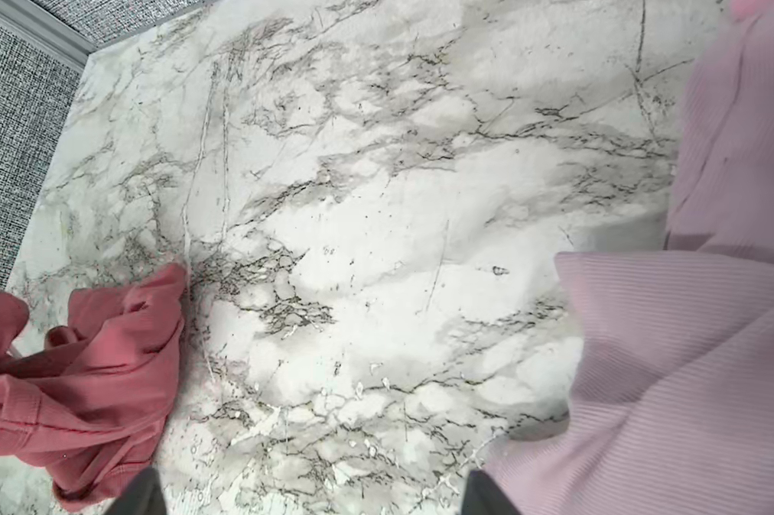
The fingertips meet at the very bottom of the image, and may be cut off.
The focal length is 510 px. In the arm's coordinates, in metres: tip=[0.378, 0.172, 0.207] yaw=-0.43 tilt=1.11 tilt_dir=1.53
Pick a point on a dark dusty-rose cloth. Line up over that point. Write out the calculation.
Dark dusty-rose cloth: pixel (73, 406)
Spot straight below the gripper: (549, 507)
Offset right in the image ≈ -0.305 m
Offset up in the image ≈ 0.063 m
Image right, in the arm's axes = (cos(yaw), sin(yaw)) = (cos(-0.43), sin(-0.43)) = (0.909, -0.417)
Image up, in the arm's axes = (-sin(yaw), cos(yaw)) = (0.417, 0.909)
Move = offset right × image right + offset up × image up = -0.305 × (0.909, -0.417) + 0.063 × (0.417, 0.909) = (-0.251, 0.184) m
Goal = tip + move = (0.378, 0.172) + (-0.251, 0.184) = (0.127, 0.356) m
Length of the move = √((-0.251)² + 0.184²) = 0.311 m
Lined up before moving (within 0.02 m)? 0.311 ≥ 0.02, so no
